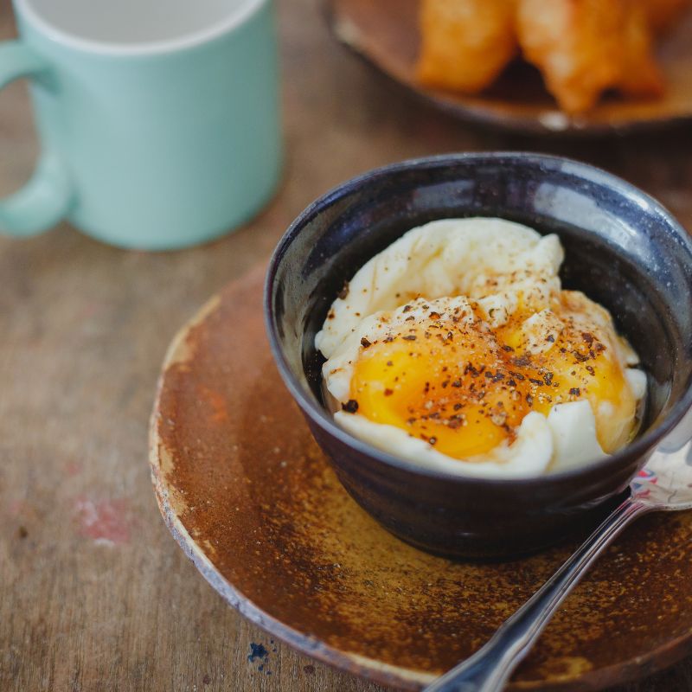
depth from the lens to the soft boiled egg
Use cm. Around 33.4 centimeters
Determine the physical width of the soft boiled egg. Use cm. Around 8.0 centimeters
